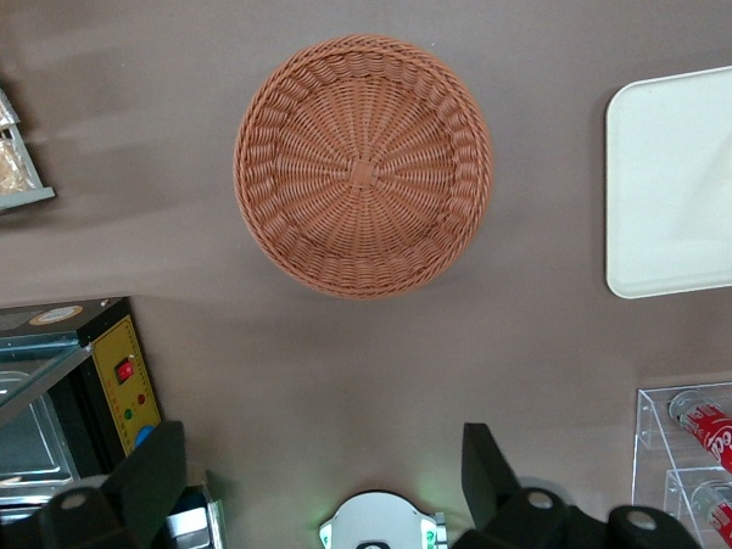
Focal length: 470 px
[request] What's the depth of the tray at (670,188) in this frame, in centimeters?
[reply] ~57.7 cm
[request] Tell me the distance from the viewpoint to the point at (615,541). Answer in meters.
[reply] ~0.094 m
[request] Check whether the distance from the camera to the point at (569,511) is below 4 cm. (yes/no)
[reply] no
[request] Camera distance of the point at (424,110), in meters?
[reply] ~0.549 m
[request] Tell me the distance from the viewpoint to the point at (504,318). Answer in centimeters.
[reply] ~64.1 cm
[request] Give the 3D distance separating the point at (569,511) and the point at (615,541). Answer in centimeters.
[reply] ~1.0 cm
